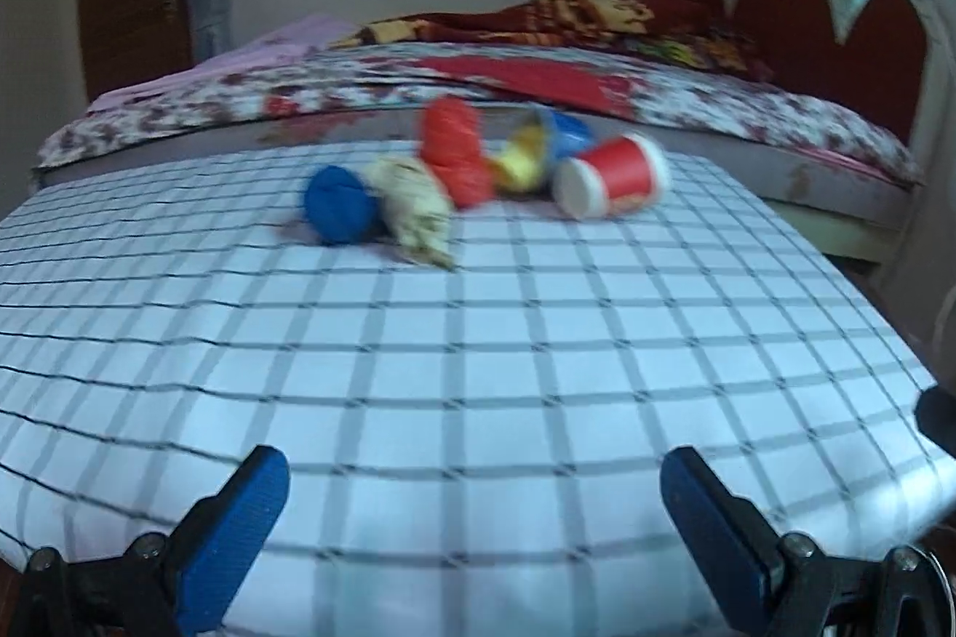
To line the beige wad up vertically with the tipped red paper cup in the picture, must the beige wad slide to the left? no
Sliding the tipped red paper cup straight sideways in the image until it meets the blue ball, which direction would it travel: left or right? left
